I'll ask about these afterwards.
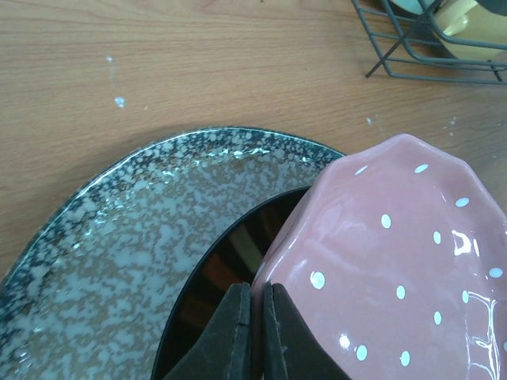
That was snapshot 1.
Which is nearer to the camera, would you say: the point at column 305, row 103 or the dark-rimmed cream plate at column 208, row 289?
dark-rimmed cream plate at column 208, row 289
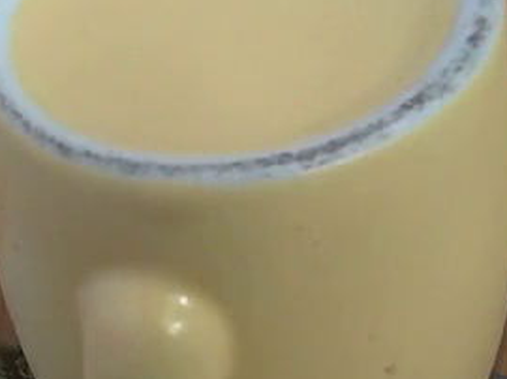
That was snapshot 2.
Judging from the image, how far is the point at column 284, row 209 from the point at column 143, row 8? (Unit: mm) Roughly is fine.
34
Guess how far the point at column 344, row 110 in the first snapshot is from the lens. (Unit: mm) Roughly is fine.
272
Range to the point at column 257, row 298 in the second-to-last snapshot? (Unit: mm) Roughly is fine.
88
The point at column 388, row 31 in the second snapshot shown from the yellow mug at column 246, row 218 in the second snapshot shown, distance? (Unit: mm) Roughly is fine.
27
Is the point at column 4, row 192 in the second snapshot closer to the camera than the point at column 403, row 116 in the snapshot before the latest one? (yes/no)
Yes
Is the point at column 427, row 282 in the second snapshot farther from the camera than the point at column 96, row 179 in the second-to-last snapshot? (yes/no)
No
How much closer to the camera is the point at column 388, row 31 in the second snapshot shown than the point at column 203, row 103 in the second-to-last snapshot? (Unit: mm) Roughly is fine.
144
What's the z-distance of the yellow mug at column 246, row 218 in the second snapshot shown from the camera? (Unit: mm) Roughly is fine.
66
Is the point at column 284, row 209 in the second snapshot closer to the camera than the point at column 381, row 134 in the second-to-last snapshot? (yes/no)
Yes
